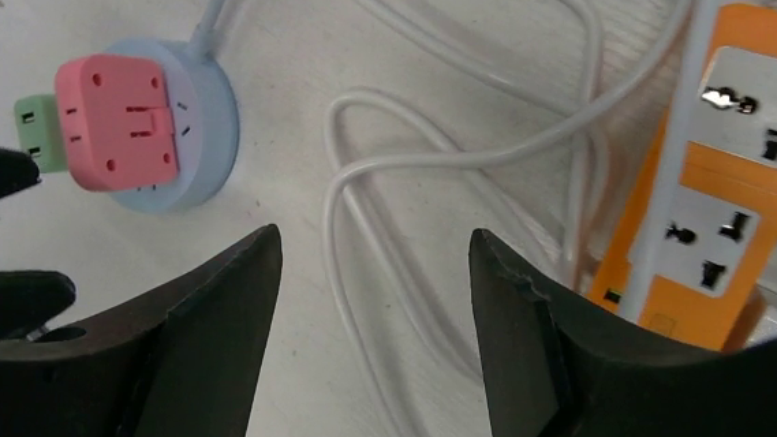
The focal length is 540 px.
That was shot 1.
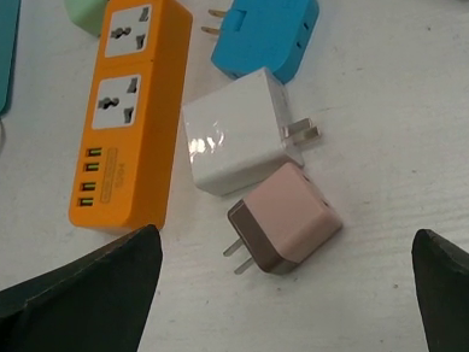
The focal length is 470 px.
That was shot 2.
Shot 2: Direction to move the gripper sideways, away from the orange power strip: right.
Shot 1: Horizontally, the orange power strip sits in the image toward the right.
